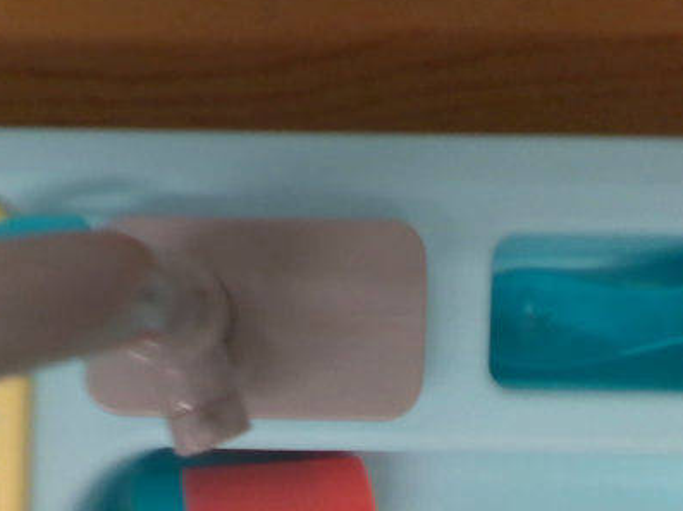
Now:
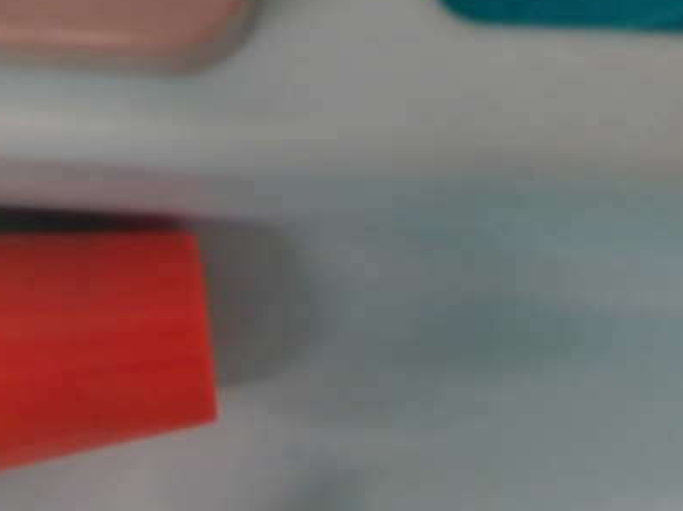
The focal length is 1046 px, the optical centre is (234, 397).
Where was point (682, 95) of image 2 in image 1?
[606, 419]
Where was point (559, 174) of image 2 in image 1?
[554, 452]
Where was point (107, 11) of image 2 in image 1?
[361, 402]
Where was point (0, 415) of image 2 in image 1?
out of view
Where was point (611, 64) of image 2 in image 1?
[574, 406]
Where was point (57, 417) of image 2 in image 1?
out of view
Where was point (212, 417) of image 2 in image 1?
out of view
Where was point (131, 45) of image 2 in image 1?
[370, 414]
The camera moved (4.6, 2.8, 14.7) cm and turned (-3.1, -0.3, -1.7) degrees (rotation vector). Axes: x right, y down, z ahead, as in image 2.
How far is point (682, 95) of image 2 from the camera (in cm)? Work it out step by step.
Match in image 1: (606, 419)
Lens distortion: small
Corrected for the turn = (606, 419) rotated by (3.1, 0.3, 1.7) degrees = (612, 374)
Parallax in y = 374 - 95 = 279 px
Pixels from centre = 374 - 397 = -23 px
Depth = (focal length × move down - pixels from centre × move ahead) / parallax = (1046 × 2.8 - (-23) × 14.7) / 279 = (2928.8 - (-338.1)) / 279 = 3266.9 / 279 = 11.7 cm
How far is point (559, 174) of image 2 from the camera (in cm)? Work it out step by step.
Match in image 1: (554, 452)
Lens distortion: small
Corrected for the turn = (554, 452) rotated by (3.1, 0.3, 1.7) degrees = (559, 405)
Parallax in y = 405 - 174 = 231 px
Pixels from centre = 405 - 397 = 8 px
Depth = (focal length × move down - pixels from centre × move ahead) / parallax = (1046 × 2.8 - 8 × 14.7) / 231 = (2928.8 - 117.6) / 231 = 2811.2 / 231 = 12.2 cm
